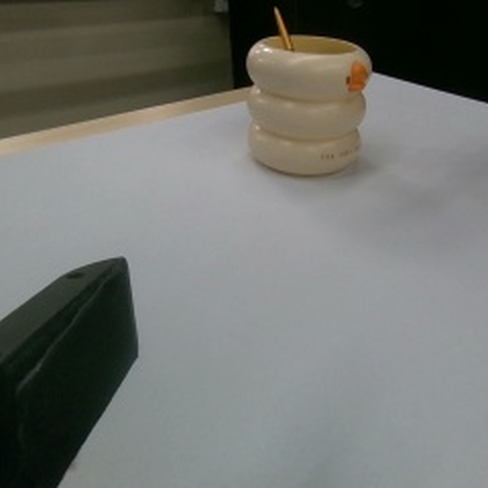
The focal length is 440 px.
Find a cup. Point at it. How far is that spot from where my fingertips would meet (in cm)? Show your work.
Where the fingertips would meet: at (337, 273), depth ~ 11.4 cm
Cup: at (306, 96), depth ~ 33.9 cm
Forward = object depth - fingertip depth = 33.9 - 11.4 = 22.5 cm
Right of the fingertips ~ -0.5 cm
Down from the fingertips ~ -12.1 cm
Straight-line distance = sqrt(forward**2 + right**2 + down**2) = sqrt(22.5**2 + (-0.5)**2 + (-12.1)**2) = 25.6 cm
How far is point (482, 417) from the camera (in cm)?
19.2
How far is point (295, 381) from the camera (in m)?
0.202
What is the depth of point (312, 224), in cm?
31.6
